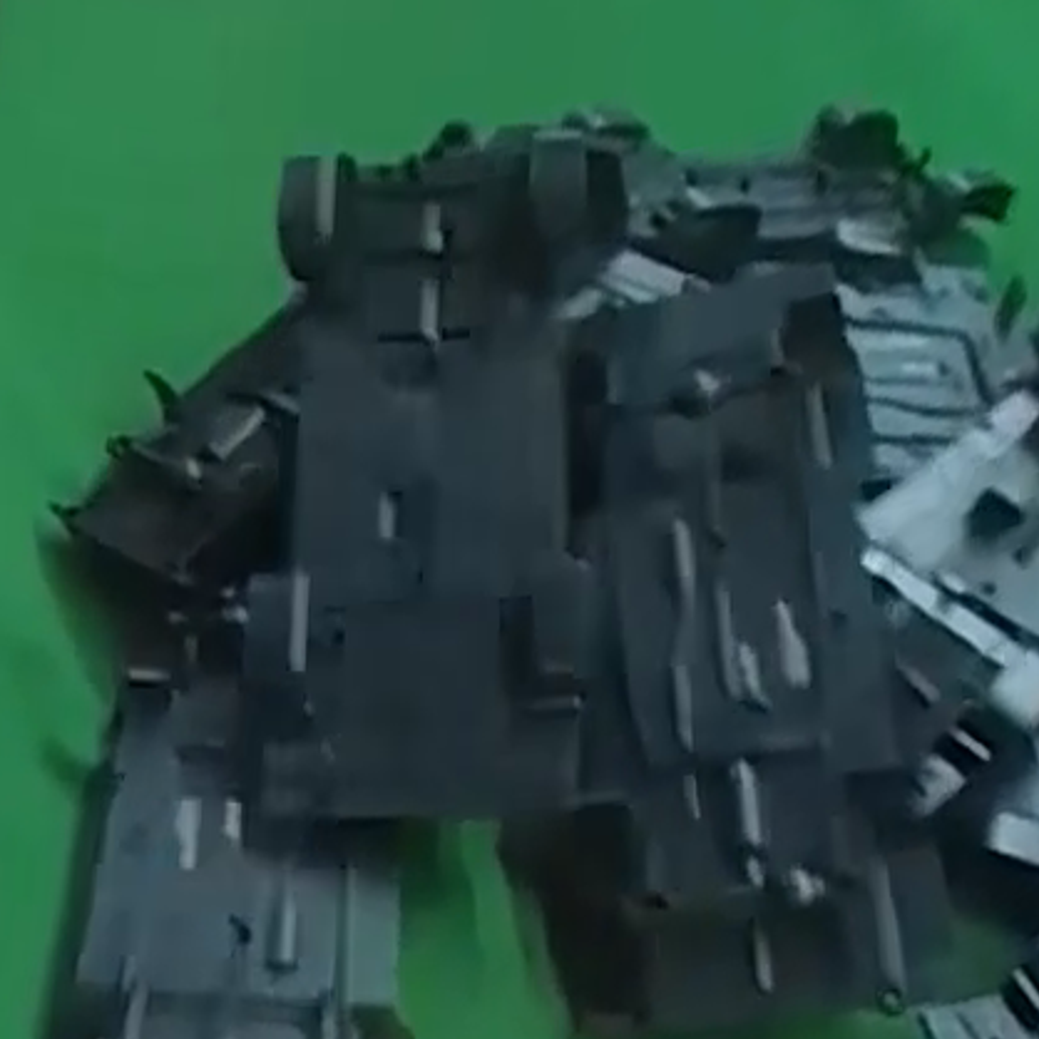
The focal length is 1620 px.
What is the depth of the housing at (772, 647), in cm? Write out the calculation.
Edge pixels: (647, 302), (768, 1020)
Real size ≈ 17.2 cm
Size in the image = √((768 − 647)² + (1020 − 302)²) = 728 px
Distance from the camera = focal length × real size / size in the image = 1620 × 17.2 / 728 = 38.3 cm
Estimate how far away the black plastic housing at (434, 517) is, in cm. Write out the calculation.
Edge pixels: (446, 154), (404, 820)
Real size ≈ 16.7 cm
Size in the image = √((446 − 404)² + (820 − 154)²) = 667 px
Distance from the camera = focal length × real size / size in the image = 1620 × 16.7 / 667 = 40.6 cm
